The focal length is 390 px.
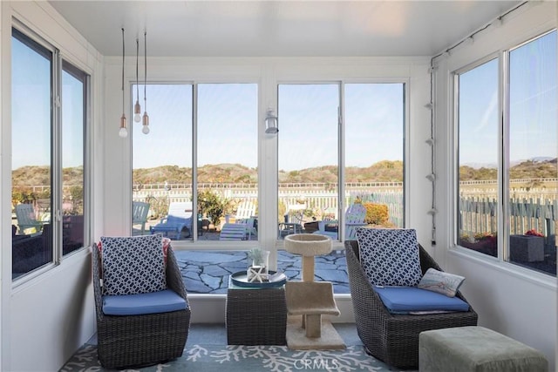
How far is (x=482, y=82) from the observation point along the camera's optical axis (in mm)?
3238

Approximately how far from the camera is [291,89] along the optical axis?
3871 millimetres

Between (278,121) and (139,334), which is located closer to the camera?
(139,334)

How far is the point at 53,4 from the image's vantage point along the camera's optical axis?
2.60 metres

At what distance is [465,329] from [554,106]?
1.54 meters

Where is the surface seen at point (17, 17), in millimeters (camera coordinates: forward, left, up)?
(2281, 1541, 989)

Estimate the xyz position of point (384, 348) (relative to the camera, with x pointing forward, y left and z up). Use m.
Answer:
(2.77, -0.76, -1.16)

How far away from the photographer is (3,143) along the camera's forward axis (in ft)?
6.95

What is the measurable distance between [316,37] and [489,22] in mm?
1331

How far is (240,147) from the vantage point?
387 cm

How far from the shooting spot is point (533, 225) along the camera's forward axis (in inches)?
107

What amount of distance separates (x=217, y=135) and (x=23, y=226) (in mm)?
1893

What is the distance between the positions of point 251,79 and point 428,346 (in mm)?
2760

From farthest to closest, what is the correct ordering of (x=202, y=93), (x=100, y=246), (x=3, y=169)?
(x=202, y=93)
(x=100, y=246)
(x=3, y=169)

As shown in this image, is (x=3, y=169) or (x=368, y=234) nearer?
(x=3, y=169)

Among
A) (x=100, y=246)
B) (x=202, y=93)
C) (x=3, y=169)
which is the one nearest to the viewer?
(x=3, y=169)

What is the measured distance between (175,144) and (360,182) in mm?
1875

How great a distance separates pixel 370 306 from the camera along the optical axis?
2938 millimetres

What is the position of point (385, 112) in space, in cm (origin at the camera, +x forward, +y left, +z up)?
(389, -107, 73)

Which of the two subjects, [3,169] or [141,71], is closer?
[3,169]

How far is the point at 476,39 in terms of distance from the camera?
10.5 ft

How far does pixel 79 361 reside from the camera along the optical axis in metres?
2.88

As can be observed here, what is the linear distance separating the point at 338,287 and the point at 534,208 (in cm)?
185
